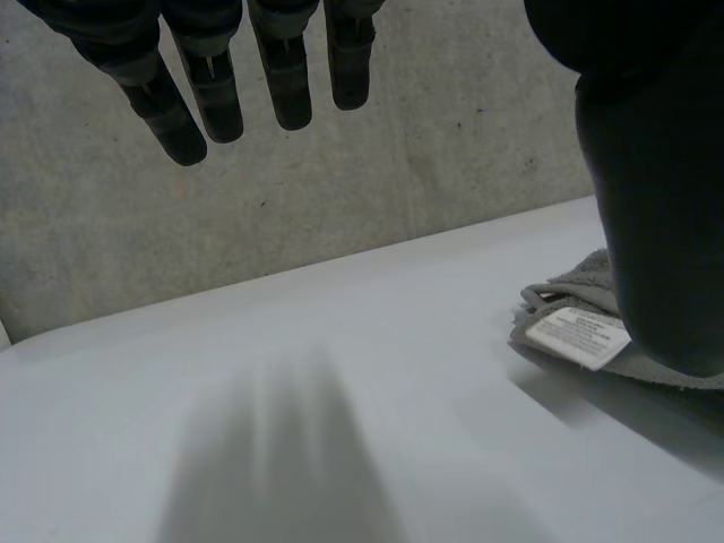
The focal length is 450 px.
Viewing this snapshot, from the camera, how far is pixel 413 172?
0.659m

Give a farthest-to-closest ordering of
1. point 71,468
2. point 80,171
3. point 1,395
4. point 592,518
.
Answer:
point 80,171 → point 1,395 → point 71,468 → point 592,518

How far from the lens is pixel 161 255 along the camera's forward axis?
599mm

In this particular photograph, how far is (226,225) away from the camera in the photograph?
0.612m

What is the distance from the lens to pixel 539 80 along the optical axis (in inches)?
26.62

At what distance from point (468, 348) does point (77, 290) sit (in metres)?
0.539

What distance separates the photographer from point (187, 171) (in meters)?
0.585

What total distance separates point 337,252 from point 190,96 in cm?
28.4

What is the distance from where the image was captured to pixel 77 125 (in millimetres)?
546

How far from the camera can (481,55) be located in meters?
0.647

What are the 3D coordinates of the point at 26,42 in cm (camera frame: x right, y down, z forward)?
(-39.5, -27.4, 51.8)

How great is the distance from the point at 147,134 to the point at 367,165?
0.293 meters

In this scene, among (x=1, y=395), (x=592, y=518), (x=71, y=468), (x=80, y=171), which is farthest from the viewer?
(x=80, y=171)

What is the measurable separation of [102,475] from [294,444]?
0.104 metres

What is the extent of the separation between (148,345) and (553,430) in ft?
1.213

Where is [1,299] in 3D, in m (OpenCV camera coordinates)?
(-0.465, 0.031, 0.566)

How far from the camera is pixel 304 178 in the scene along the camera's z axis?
62.4 centimetres

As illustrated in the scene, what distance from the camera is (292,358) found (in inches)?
12.85

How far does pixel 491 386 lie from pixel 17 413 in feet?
1.131

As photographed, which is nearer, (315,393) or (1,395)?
(315,393)

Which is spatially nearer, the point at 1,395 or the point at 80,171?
the point at 1,395

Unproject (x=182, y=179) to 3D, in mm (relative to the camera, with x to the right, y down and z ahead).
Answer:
(-239, -127, 587)
